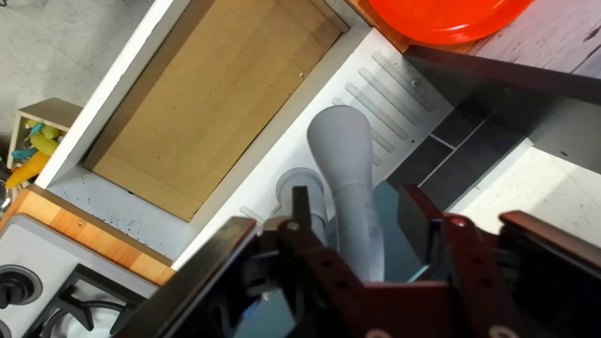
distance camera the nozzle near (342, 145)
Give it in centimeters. It's about 18.0 centimeters away.
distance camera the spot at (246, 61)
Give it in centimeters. It's about 40.1 centimeters away.
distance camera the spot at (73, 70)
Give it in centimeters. It's about 82.8 centimeters away.
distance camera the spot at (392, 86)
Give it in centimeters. It's about 33.2 centimeters away.
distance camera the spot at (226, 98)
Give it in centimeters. It's about 41.5 centimeters away.
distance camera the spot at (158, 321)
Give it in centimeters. It's about 8.1 centimeters away.
